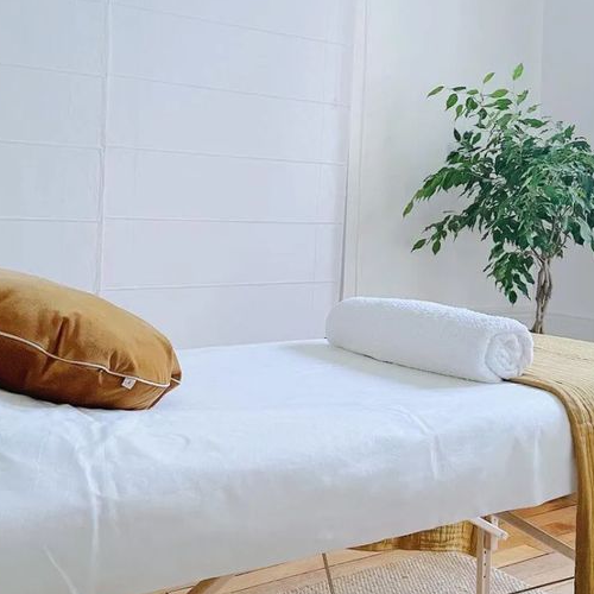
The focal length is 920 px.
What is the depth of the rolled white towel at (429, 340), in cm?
172.0
